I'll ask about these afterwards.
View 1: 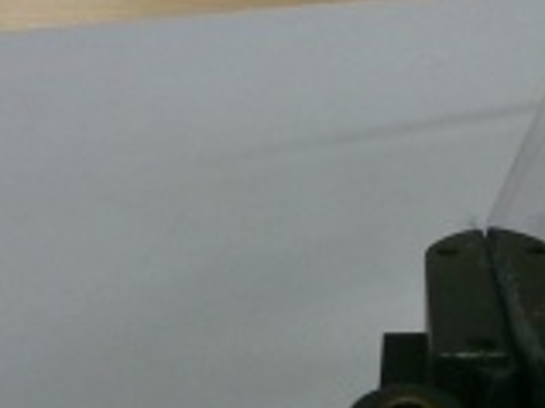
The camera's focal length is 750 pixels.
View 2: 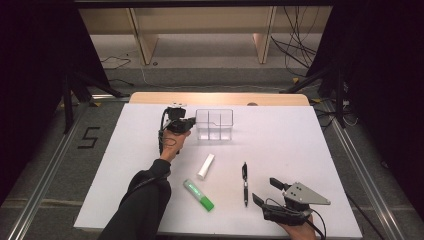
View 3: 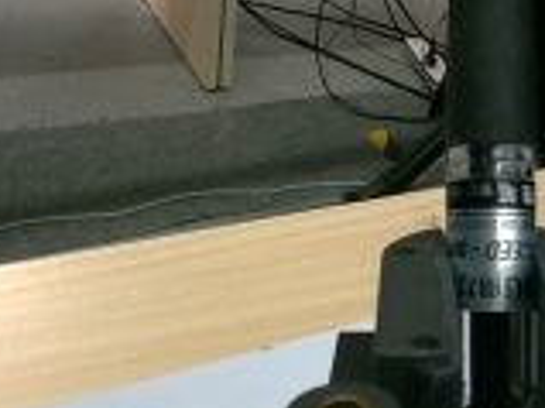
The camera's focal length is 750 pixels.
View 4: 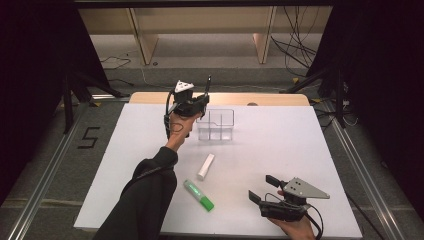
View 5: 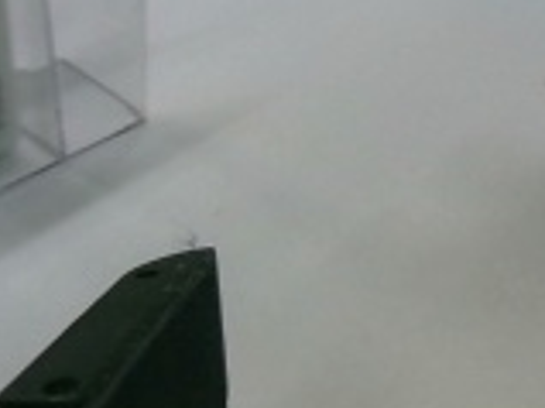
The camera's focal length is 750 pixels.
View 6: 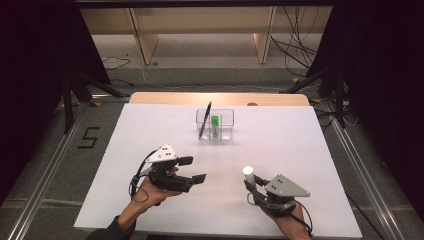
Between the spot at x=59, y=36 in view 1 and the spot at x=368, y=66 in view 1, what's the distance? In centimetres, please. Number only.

8.6

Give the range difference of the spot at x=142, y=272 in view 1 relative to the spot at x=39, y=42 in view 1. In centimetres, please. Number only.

-4.3

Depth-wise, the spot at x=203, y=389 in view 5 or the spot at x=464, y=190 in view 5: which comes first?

spot at x=203, y=389 in view 5

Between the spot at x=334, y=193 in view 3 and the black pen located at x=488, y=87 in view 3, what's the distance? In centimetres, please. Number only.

141.7

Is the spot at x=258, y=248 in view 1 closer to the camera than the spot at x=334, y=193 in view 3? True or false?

true

